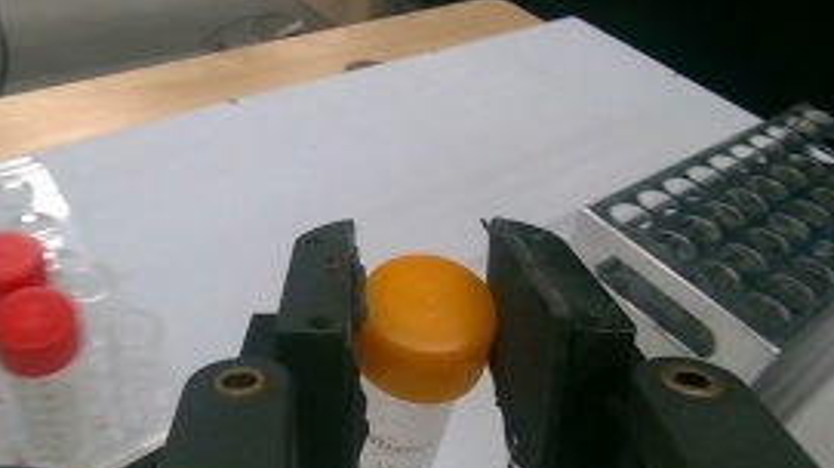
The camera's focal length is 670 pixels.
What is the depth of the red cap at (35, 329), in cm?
16.9
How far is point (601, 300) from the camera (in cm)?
8.2
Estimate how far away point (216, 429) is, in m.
0.065
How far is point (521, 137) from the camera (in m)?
0.495
